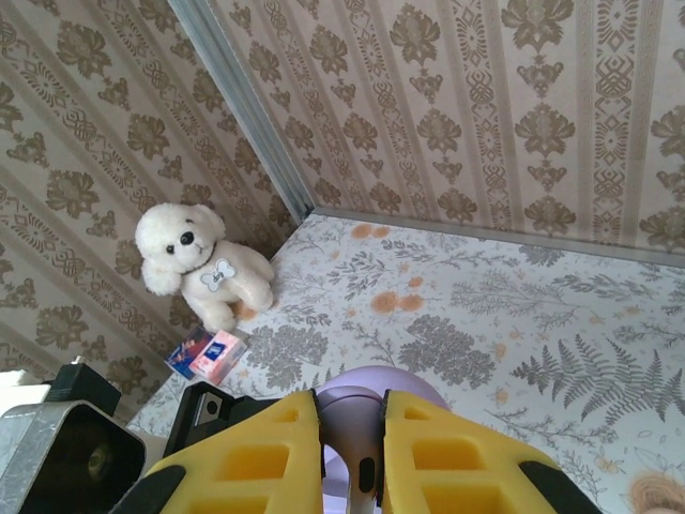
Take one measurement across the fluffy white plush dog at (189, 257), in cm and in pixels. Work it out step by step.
Real span ≈ 19.6 cm
Endpoints: (143, 216), (236, 300)
Span in the image = √((236 − 143)² + (300 − 216)²) = 125 px
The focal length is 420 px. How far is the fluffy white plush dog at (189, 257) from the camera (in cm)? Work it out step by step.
Depth = focal length × real span ÷ span in the image = 420 × 19.6 ÷ 125 = 65.9 cm
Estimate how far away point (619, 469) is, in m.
0.374
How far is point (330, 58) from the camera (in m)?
0.604
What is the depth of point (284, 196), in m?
0.878
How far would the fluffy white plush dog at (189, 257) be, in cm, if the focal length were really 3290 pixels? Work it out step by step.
Depth = focal length × real span ÷ span in the image = 3290 × 19.6 ÷ 125 = 515.9 cm
